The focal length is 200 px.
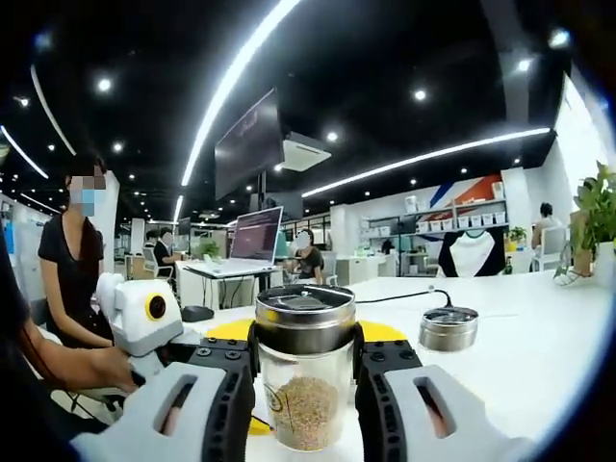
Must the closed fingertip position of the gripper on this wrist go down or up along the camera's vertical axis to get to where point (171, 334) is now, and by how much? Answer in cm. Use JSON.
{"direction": "down", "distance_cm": 4.5}

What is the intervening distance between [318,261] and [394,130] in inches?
101.73

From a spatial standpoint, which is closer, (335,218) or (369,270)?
(369,270)

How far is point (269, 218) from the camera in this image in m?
0.829

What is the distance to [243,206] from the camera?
5.237 m

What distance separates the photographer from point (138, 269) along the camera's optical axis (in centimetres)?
335.5

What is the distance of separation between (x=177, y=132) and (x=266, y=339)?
3724 millimetres

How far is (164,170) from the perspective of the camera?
3.729 metres

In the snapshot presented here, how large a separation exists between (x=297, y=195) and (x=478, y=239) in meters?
1.793

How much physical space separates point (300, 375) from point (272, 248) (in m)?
0.688

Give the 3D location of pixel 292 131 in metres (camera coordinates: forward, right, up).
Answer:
(3.111, -0.236, 1.663)

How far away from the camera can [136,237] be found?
4.671 metres

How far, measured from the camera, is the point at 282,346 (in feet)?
0.269

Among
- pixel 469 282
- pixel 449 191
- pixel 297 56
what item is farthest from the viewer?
pixel 449 191

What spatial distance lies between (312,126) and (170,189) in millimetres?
4200

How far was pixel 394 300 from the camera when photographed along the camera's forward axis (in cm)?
60.7

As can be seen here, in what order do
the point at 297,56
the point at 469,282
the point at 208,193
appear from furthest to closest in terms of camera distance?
the point at 208,193
the point at 297,56
the point at 469,282

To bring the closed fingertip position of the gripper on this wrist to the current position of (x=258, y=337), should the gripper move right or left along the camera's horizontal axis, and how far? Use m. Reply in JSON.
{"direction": "left", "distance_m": 0.036}

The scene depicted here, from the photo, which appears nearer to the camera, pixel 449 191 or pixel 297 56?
pixel 297 56

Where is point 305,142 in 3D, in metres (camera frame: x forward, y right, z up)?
(2.954, -0.010, 1.365)

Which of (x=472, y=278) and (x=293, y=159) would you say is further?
(x=293, y=159)

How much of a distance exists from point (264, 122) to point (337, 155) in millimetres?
3508

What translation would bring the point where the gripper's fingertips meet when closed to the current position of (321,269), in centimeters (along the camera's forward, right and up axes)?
(225.4, 17.5, -41.0)

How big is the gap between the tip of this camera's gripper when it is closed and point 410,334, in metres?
0.325

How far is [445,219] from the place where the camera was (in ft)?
13.286

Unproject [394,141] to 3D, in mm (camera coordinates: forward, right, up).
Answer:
(3338, 1666, 1686)

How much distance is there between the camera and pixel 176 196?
4777 mm
